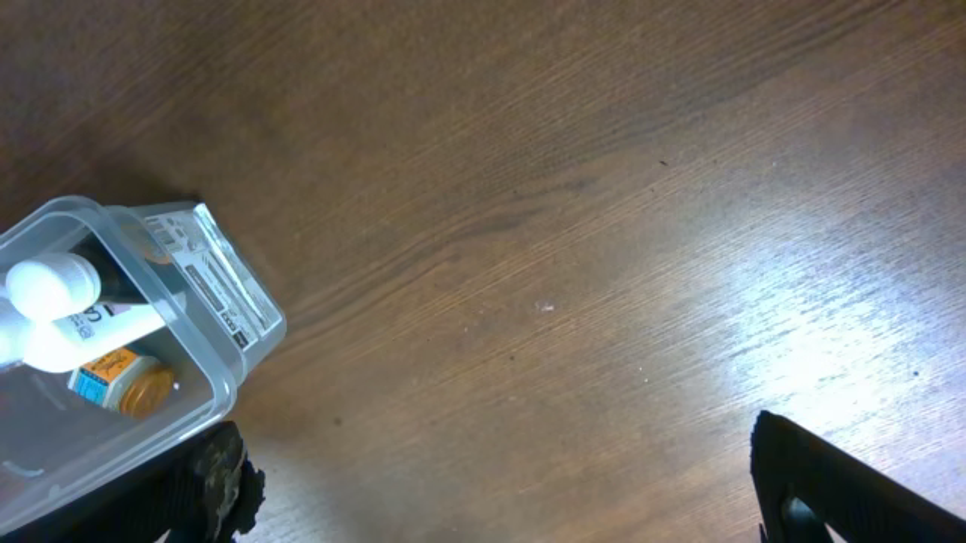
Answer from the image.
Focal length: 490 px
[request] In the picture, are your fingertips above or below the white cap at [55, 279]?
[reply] below
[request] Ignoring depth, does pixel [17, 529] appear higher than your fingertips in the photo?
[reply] no
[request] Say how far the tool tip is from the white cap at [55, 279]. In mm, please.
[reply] 235 mm
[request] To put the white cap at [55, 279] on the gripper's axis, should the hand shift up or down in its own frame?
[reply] down
